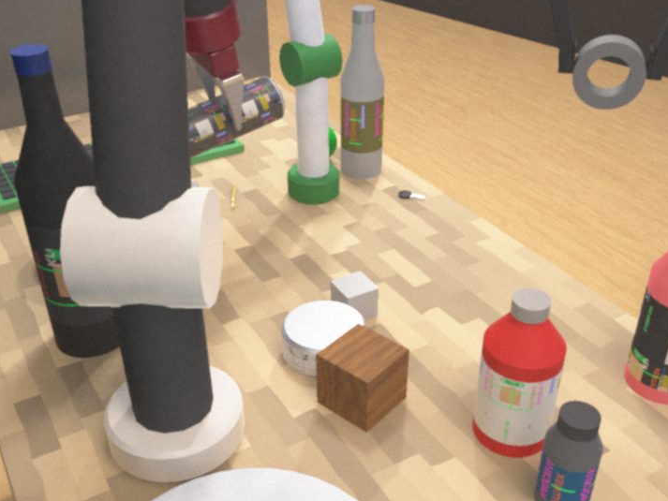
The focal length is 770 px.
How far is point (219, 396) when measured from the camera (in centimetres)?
66.9

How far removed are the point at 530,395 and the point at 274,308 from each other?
0.32m

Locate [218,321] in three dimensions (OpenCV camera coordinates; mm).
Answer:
(-123, 76, 816)

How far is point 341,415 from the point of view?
694 mm

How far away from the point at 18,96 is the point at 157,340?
819mm

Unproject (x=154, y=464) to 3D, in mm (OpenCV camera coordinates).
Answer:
(-145, 173, 618)

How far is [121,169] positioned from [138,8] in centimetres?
10.7

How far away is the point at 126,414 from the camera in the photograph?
2.137ft

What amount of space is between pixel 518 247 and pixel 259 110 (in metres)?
0.35

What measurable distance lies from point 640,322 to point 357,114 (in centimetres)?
49.0

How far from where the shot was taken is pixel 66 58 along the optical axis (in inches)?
49.20

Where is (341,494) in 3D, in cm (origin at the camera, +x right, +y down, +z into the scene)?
(0.6, 19.0, 59.5)

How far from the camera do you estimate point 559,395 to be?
2.356 feet

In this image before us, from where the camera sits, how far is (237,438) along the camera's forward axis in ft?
2.16

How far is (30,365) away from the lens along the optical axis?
758 millimetres

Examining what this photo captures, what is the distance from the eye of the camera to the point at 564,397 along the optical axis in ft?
2.35

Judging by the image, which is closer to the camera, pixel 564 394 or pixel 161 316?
pixel 161 316

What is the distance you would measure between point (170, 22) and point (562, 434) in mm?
404

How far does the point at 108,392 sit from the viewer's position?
2.377 ft
